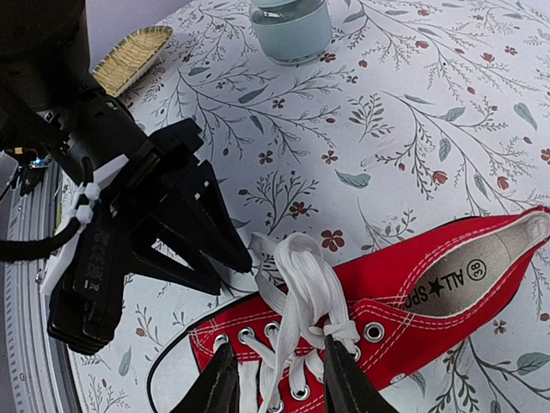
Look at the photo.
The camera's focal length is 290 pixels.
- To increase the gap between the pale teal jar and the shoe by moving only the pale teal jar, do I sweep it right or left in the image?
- left
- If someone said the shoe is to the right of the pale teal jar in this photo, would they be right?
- yes
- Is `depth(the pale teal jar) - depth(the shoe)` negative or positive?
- positive
